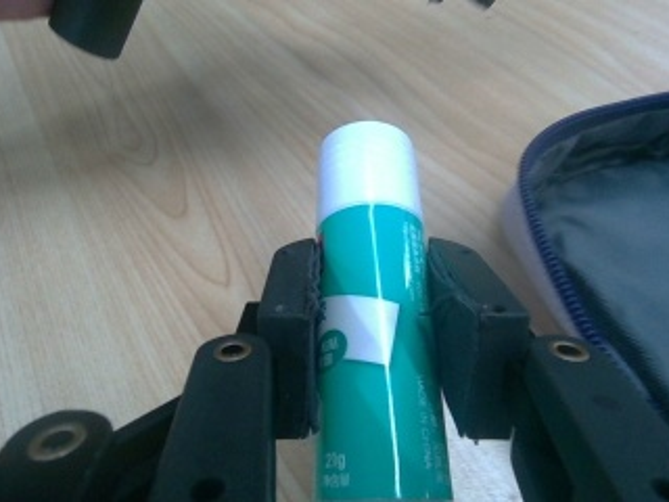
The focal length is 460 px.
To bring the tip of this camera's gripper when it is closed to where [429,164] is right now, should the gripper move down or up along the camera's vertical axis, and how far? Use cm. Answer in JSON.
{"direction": "up", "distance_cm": 4.6}

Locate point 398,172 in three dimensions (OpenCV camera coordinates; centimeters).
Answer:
(1.3, -1.7, 9.6)

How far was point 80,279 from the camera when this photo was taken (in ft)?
0.540

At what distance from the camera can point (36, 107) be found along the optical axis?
0.227m

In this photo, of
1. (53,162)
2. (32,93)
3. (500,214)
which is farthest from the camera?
(32,93)

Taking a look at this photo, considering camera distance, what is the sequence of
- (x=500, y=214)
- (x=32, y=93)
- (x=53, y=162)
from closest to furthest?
(x=500, y=214) → (x=53, y=162) → (x=32, y=93)

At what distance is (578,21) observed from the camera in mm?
260

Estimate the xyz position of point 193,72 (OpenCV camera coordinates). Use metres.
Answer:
(-0.075, -0.095, 0.241)

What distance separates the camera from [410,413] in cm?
7.0

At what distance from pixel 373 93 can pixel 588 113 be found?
0.356 feet

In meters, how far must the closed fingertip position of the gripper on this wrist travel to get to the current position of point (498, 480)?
0.066

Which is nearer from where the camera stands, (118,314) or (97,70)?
(118,314)

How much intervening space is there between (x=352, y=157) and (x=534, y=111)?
0.154 m

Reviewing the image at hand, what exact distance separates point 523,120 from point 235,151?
134 millimetres

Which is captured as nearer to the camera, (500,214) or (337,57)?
(500,214)

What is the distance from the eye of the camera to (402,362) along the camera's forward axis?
2.89 inches

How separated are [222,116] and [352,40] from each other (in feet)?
0.296

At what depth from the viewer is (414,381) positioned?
2.87 inches

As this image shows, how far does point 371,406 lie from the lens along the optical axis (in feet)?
0.228

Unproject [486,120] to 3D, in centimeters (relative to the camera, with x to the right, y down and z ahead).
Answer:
(7.0, -6.1, 21.1)

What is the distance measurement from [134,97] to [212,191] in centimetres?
8.3

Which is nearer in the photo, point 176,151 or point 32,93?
point 176,151

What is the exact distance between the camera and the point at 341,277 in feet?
0.273

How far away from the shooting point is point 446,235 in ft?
0.565

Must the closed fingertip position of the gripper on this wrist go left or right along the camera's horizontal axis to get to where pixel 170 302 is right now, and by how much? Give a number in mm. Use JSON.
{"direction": "left", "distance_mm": 66}

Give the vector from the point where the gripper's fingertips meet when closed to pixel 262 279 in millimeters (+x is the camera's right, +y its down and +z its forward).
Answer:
(-34, 2, 50)

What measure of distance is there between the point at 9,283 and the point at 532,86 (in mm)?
245
